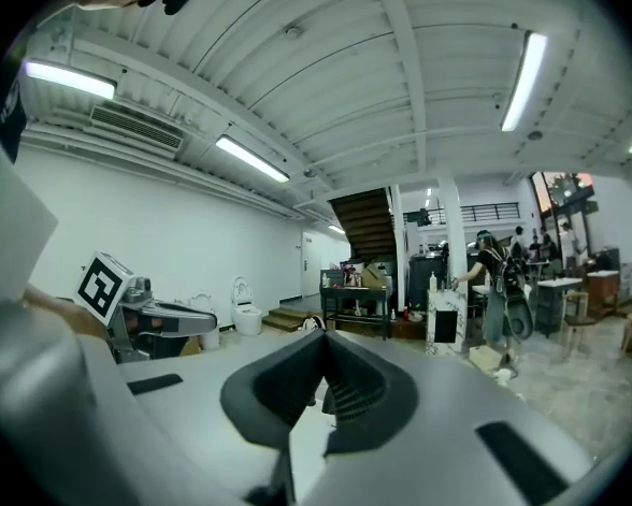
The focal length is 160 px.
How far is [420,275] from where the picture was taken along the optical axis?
233.0 cm

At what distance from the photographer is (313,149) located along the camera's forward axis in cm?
213.8

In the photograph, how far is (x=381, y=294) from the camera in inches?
79.12

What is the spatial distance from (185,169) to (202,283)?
178.2 centimetres

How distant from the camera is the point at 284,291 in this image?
4.009 m

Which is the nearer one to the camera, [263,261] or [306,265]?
[263,261]

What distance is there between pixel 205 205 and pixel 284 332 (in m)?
2.616

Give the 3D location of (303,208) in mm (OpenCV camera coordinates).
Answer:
(-295, -1040, 3739)

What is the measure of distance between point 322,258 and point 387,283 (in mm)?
3037

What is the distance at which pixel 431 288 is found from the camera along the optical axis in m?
1.937

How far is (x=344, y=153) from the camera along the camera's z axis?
190.5 cm

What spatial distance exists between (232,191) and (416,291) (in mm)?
3553

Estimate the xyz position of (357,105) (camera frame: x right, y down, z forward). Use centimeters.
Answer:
(42.9, -160.1, 136.1)

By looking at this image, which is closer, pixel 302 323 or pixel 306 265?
pixel 302 323

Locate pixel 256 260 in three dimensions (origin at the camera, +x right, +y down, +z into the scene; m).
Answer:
(-1.280, 0.161, 3.374)

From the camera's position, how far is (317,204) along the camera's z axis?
3855 mm

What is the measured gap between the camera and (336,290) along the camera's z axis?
2.358 metres

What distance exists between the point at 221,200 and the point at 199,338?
2.376m

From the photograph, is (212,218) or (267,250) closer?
(212,218)

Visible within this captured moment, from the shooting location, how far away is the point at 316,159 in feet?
7.785

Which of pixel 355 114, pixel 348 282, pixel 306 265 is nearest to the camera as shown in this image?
pixel 355 114

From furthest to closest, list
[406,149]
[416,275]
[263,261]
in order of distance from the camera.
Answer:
1. [263,261]
2. [416,275]
3. [406,149]

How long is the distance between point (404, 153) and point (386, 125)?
0.686 m
